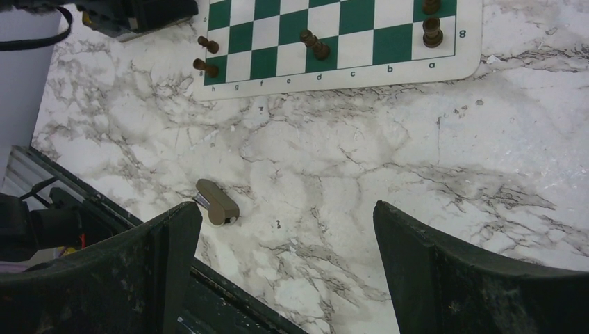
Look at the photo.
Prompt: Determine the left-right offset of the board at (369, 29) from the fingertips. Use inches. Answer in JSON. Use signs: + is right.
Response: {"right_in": 3.1}

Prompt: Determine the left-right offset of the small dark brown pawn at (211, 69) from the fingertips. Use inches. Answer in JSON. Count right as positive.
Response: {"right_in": -4.0}

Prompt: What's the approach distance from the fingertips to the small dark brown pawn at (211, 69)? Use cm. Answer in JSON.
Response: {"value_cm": 25.8}

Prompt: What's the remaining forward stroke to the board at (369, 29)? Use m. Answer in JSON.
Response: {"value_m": 0.222}

